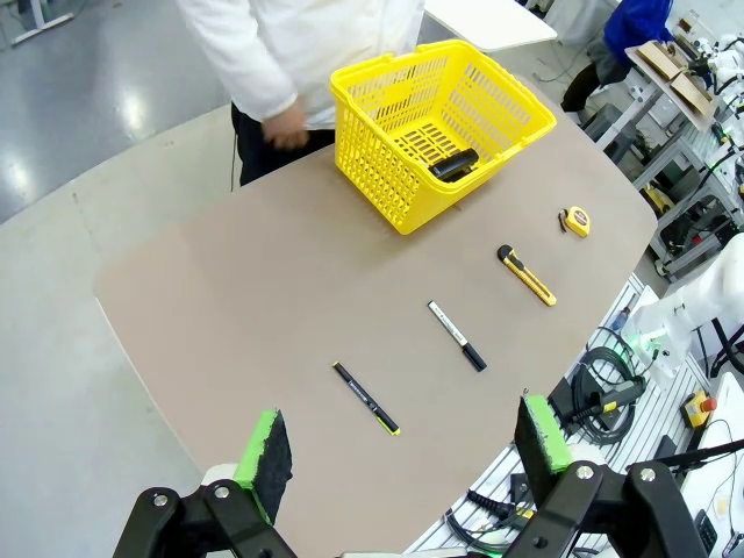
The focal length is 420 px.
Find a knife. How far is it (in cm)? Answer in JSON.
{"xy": [528, 274], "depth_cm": 74.1}
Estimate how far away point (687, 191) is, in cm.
208.9
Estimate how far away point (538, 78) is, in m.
2.652
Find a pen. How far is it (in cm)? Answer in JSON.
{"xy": [366, 396], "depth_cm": 58.0}
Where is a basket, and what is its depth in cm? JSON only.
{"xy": [440, 129], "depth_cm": 84.3}
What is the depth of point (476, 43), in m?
1.087
